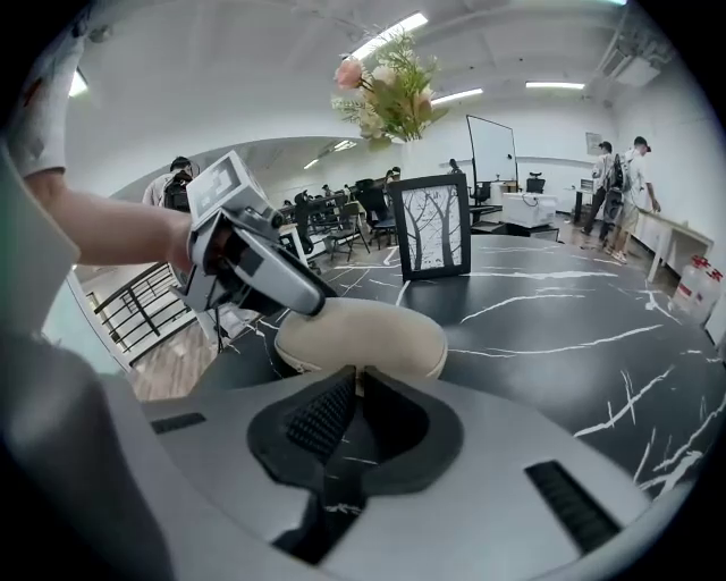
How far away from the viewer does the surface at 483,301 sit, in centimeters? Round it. 19 cm.
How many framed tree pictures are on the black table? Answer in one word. One
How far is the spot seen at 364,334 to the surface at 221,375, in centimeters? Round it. 20 cm.
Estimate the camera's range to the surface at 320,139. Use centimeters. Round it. 280 cm.
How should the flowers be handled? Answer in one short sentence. Hold them gently by the stems or vase so the petals aren't crushed.
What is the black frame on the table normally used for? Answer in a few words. Displaying a picture
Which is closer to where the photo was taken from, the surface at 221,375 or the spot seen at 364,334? The spot seen at 364,334.
